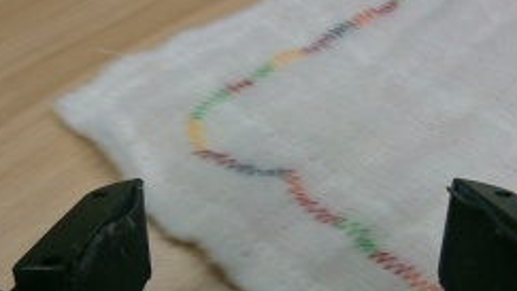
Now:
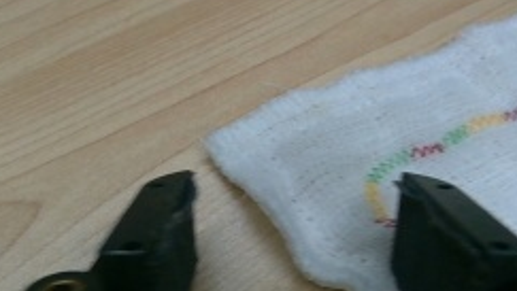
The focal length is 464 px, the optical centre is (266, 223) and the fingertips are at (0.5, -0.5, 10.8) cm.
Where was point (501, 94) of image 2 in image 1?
[300, 35]
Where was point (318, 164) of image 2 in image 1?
[149, 110]
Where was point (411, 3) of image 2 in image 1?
out of view
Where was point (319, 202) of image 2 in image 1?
[151, 142]
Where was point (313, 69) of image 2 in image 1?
[147, 29]
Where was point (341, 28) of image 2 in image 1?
out of view
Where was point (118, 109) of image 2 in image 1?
out of view
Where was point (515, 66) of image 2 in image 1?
[312, 12]
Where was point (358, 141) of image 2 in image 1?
[182, 86]
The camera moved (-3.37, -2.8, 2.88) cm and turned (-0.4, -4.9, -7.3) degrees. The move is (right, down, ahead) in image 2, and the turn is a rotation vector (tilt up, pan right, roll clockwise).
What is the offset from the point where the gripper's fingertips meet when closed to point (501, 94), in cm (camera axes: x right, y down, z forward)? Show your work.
Match in image 1: (300, 35)
Lens distortion: small
Without the rotation = (300, 35) rotated by (0.4, 4.9, 7.3) degrees = (365, 37)
Disparity in x = 365 − 501 = -136 px
Pixels from centre = 365 − 266 = 99 px
Depth = (focal length × move right − pixels from centre × move ahead) ÷ disparity = (464 × (-3.37) − 99 × 2.88) ÷ (-136) = (-1563.68 − 285.12) ÷ (-136) = -1848.8 ÷ (-136) = 13.6 cm
Right of the camera = (x − centre x) × depth ÷ focal length = (501 − 266) × 13.6 ÷ 464 = 6.9 cm
Down from the camera = (y − centre y) × depth ÷ focal length = (94 − 223) × 13.6 ÷ 464 = -3.8 cm
From the fingertips = (right, down, depth) − fingertips = (6.9, -3.8, 13.6) − (0.5, -0.5, 10.8) = (6.4, -3.3, 2.8) cm
Between the fingers? no
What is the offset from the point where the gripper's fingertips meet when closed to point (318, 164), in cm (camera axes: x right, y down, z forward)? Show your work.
Match in image 1: (149, 110)
Lens distortion: small
Without the rotation = (149, 110) rotated by (0.4, 4.9, 7.3) degrees = (205, 97)
Disparity in x = 205 − 318 = -113 px
Pixels from centre = 205 − 266 = -61 px
Depth = (focal length × move right − pixels from centre × move ahead) ÷ disparity = (464 × (-3.37) − (-61) × 2.88) ÷ (-113) = (-1563.68 − (-175.68)) ÷ (-113) = -1388 ÷ (-113) = 12.3 cm
Right of the camera = (x − centre x) × depth ÷ focal length = (318 − 266) × 12.3 ÷ 464 = 1.4 cm
Down from the camera = (y − centre y) × depth ÷ focal length = (164 − 223) × 12.3 ÷ 464 = -1.6 cm
From the fingertips = (right, down, depth) − fingertips = (1.4, -1.6, 12.3) − (0.5, -0.5, 10.8) = (0.9, -1.1, 1.5) cm
Between the fingers? no
